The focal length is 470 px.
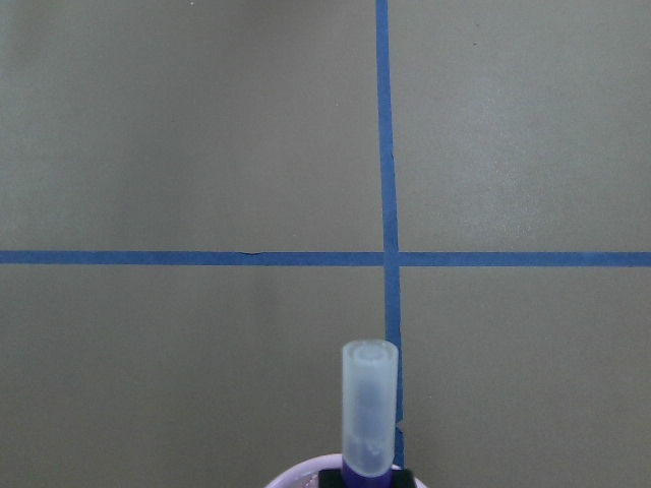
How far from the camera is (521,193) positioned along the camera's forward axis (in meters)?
0.326

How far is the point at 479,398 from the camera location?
0.913 ft

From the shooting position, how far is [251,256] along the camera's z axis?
12.79 inches

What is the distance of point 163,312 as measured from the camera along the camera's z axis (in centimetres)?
31.5

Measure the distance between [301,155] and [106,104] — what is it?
17.5 centimetres

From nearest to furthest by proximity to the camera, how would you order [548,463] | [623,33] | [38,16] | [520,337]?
[548,463] → [520,337] → [623,33] → [38,16]

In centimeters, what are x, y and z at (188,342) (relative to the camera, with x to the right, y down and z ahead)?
(-8.9, 6.5, 30.6)

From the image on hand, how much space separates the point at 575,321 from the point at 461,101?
180mm

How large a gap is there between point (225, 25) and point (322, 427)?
0.339 m

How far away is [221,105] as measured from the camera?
37.8 centimetres

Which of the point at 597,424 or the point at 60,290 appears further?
the point at 60,290

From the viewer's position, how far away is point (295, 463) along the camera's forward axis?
0.896 ft

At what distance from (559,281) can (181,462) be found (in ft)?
0.851

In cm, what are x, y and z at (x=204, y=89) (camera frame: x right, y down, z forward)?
(-9.9, -12.5, 38.5)

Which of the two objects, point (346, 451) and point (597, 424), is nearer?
point (346, 451)

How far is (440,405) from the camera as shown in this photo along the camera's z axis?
0.914 ft

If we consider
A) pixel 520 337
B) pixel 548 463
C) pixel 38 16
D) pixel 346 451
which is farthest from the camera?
pixel 38 16

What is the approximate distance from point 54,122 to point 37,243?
0.109 m

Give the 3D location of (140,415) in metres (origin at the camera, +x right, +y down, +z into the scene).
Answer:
(-0.115, 0.107, 0.291)

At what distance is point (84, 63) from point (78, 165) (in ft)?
0.346

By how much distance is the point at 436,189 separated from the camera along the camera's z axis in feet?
1.093

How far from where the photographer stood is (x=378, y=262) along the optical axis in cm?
31.6

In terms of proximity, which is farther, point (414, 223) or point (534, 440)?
point (414, 223)
